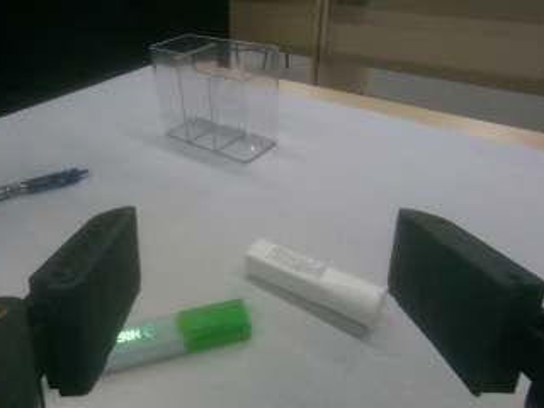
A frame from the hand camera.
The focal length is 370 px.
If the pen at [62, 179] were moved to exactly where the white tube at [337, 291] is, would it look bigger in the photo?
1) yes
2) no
1)
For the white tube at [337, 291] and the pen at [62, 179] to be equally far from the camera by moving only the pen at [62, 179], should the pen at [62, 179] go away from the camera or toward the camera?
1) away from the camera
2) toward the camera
2)
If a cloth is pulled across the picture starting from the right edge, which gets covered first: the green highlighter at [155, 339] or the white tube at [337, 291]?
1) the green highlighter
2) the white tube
2)
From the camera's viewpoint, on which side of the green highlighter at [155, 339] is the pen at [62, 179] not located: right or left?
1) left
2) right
2)
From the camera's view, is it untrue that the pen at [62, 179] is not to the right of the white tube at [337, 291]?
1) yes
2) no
2)
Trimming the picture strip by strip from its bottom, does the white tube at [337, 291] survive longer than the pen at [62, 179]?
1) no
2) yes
1)
